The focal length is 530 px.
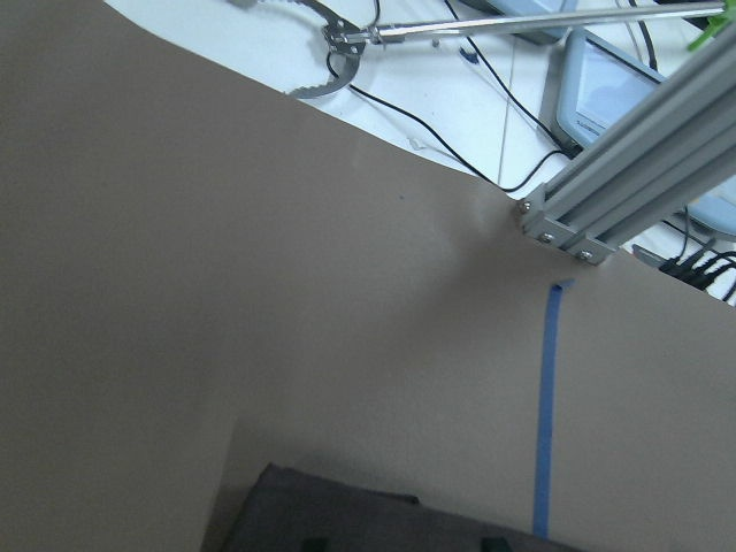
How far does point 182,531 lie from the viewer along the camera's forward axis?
0.732 feet

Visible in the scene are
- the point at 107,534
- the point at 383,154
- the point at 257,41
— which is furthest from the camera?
the point at 257,41

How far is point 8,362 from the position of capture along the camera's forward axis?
22.6cm

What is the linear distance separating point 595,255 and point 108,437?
1.049 feet

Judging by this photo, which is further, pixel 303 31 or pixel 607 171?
pixel 303 31

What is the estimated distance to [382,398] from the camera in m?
0.283

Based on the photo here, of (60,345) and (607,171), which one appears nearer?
(60,345)

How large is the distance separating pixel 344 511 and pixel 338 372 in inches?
2.77

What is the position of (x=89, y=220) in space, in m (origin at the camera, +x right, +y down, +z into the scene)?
(-0.139, -0.029, 0.265)

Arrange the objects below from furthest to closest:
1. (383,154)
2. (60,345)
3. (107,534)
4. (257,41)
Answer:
(257,41)
(383,154)
(60,345)
(107,534)

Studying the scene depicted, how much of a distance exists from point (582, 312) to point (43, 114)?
34.6 centimetres

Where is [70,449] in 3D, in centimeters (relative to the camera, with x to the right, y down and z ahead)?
(-12.3, 7.0, 22.1)

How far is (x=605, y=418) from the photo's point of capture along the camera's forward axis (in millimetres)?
334

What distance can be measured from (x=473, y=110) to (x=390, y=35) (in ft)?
0.393

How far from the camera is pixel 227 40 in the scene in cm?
48.8

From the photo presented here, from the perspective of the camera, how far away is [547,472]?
0.992ft

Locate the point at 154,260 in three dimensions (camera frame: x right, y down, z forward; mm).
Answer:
(-107, -9, 269)

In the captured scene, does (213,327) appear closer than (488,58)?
Yes

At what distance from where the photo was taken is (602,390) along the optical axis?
13.49 inches

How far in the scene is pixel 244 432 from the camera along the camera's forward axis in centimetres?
25.0

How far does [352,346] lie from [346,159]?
0.127 metres

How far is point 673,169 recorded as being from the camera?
301 mm

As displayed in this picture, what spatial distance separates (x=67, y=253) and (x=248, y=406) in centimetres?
11.3
